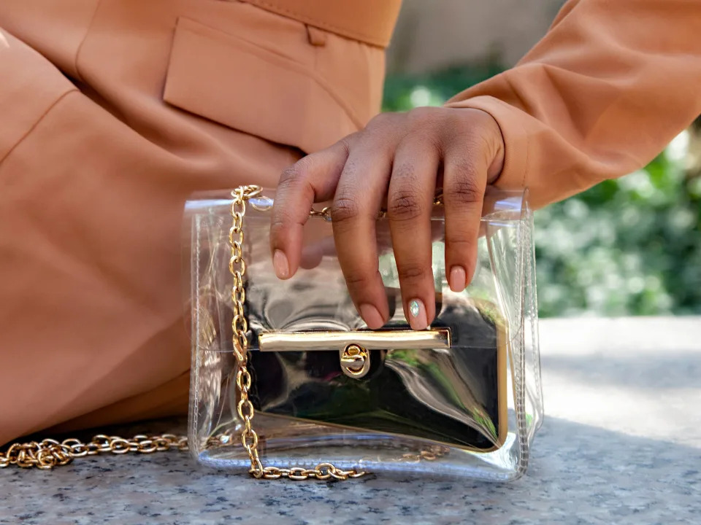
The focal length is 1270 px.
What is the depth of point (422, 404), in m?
0.693
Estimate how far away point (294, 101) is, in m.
0.805
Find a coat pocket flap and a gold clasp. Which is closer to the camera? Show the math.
Coat pocket flap: pixel (253, 89), depth ~ 79.4 cm
Gold clasp: pixel (355, 344), depth ~ 69.4 cm
Depths: 69.4 < 79.4
Answer: gold clasp
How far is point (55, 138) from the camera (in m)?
0.748
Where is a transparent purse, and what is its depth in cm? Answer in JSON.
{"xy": [348, 370], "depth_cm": 69.6}
